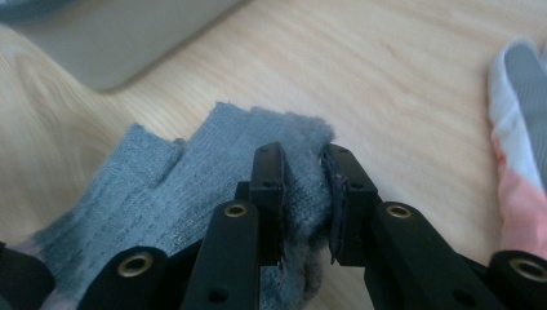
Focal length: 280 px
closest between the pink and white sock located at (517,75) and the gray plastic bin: pink and white sock
